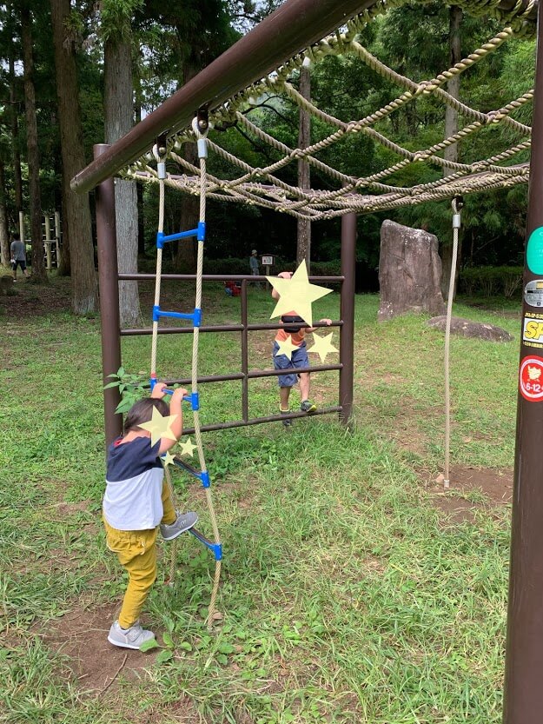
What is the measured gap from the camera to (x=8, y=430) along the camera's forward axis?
147 inches

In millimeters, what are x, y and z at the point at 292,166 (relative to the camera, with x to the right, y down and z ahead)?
(640, -5998, 16500)

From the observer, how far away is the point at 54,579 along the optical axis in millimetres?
2170

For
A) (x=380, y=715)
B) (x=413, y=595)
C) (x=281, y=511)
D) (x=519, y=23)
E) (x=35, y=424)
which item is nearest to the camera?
(x=519, y=23)

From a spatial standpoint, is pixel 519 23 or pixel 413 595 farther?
pixel 413 595

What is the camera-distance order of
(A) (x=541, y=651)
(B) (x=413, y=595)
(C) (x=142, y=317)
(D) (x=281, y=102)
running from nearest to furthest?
(A) (x=541, y=651) → (B) (x=413, y=595) → (C) (x=142, y=317) → (D) (x=281, y=102)

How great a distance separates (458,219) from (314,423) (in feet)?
5.86

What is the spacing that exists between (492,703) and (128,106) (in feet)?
27.4

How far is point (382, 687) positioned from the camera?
62.6 inches

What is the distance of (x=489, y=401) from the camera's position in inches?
190

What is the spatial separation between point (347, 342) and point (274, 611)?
7.28 ft

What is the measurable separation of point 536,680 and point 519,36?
1.36 m

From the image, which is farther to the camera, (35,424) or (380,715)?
(35,424)

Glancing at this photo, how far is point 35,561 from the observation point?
231 cm

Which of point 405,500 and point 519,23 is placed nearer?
point 519,23

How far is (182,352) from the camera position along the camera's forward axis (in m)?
6.63

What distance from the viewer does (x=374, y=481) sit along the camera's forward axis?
2992 millimetres

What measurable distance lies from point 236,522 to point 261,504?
228mm

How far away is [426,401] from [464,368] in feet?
4.90

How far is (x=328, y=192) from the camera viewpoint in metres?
3.35

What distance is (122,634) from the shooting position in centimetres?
179

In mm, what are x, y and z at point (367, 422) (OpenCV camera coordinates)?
(730, 464, 4105)

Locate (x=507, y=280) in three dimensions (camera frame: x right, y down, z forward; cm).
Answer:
(649, -224, 1477)
